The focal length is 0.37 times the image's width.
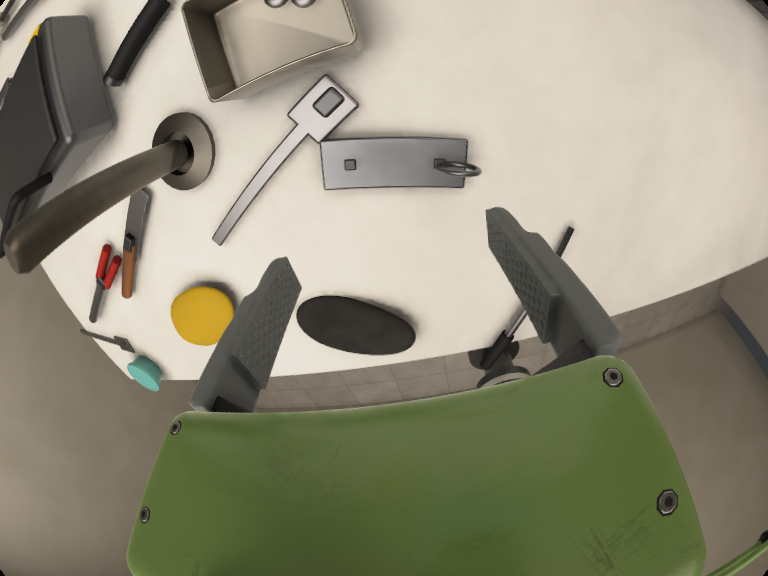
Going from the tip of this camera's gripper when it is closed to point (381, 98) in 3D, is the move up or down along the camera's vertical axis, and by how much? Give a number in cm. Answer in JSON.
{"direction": "up", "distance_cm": 16.6}

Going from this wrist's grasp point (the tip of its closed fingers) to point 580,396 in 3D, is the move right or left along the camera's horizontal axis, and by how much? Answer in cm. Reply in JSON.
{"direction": "right", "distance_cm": 3.1}

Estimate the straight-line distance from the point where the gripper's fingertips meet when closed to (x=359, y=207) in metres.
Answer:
0.184

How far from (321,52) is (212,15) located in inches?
6.42

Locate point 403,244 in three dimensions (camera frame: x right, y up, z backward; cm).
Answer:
(2.3, 5.2, -34.0)

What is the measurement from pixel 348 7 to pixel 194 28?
0.148 metres

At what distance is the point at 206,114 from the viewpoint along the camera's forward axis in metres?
0.238

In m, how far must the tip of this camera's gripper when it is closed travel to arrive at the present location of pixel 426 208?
0.186

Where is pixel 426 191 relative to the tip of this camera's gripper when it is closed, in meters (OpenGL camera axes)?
(0.045, 0.086, -0.153)

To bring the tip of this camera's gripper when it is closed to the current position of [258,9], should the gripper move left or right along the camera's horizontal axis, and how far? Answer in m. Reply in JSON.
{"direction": "left", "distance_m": 0.126}

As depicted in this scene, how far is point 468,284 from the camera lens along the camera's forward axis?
373 millimetres

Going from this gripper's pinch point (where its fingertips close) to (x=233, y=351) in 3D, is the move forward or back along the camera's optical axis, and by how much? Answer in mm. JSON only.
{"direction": "back", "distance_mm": 53}

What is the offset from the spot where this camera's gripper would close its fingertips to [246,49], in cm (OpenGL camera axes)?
(-14.0, 22.2, -5.0)

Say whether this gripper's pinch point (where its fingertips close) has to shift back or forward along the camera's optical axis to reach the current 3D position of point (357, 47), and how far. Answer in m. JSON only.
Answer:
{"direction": "forward", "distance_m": 0.036}

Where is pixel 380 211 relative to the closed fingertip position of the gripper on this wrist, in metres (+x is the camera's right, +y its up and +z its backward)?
(-0.005, 0.067, -0.170)

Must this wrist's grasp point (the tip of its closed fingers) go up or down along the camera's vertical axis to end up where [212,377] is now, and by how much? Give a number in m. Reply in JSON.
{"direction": "down", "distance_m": 0.049}

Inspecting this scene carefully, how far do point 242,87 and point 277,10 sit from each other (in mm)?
103

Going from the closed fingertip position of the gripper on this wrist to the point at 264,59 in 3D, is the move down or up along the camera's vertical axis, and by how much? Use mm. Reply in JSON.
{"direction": "up", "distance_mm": 209}

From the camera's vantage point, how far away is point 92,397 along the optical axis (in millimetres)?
968

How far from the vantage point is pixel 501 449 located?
3.5cm
